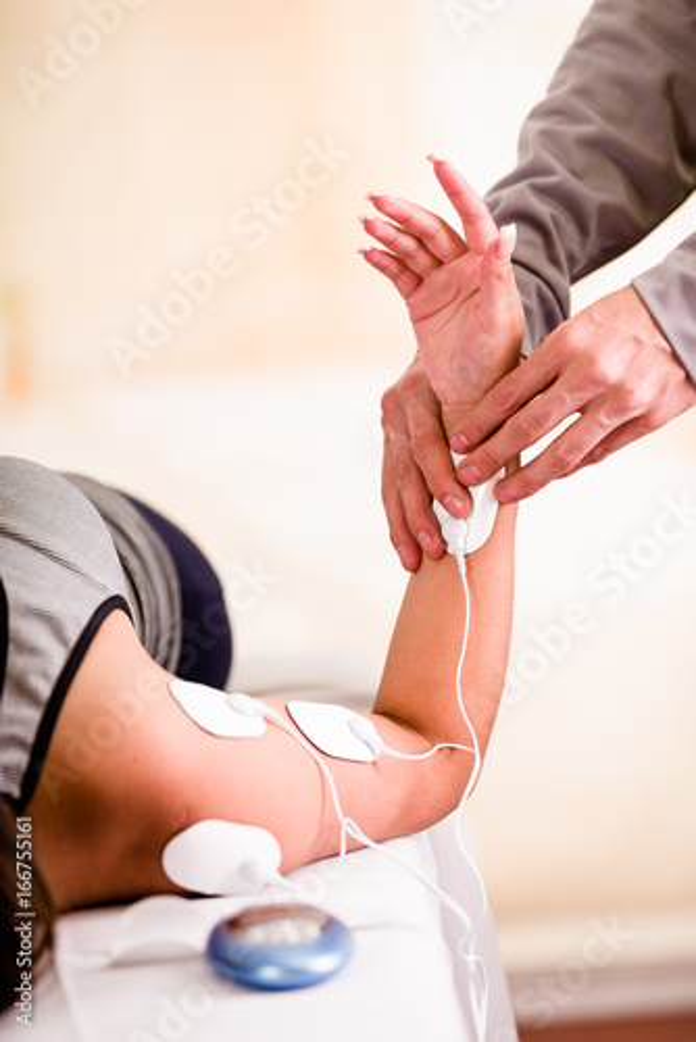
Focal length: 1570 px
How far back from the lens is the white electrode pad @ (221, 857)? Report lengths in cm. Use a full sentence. The white electrode pad @ (221, 857) lies at roughly 82.7 centimeters from the camera.
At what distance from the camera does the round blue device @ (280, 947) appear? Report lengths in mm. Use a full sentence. Measured from the camera, the round blue device @ (280, 947) is 763 millimeters away.
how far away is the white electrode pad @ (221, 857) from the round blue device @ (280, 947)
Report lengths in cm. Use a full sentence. Going straight from the round blue device @ (280, 947) to the white electrode pad @ (221, 857) covers 7.8 centimeters.
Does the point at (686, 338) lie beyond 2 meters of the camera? No.
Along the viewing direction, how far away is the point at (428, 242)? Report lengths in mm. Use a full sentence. The camera is separated from the point at (428, 242) by 1021 millimeters.
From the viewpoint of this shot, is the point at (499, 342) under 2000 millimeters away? Yes.
